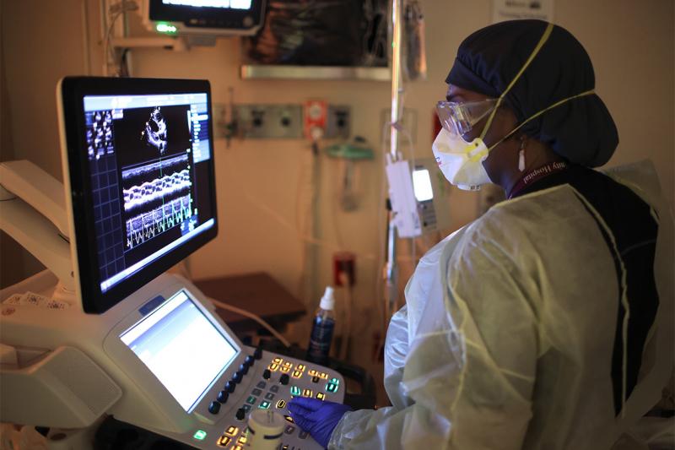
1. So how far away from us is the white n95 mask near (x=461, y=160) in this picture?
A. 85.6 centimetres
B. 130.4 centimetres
B
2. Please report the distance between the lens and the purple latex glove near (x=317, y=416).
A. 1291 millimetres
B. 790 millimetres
A
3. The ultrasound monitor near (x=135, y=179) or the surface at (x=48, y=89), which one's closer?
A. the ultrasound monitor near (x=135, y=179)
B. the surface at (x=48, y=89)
A
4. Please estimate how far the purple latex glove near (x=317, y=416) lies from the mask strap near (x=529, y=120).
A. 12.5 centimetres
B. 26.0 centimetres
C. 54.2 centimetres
C
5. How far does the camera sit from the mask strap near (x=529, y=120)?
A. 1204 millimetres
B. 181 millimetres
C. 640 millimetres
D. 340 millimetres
A
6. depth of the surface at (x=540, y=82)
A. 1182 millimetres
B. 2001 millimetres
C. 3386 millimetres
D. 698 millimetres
A
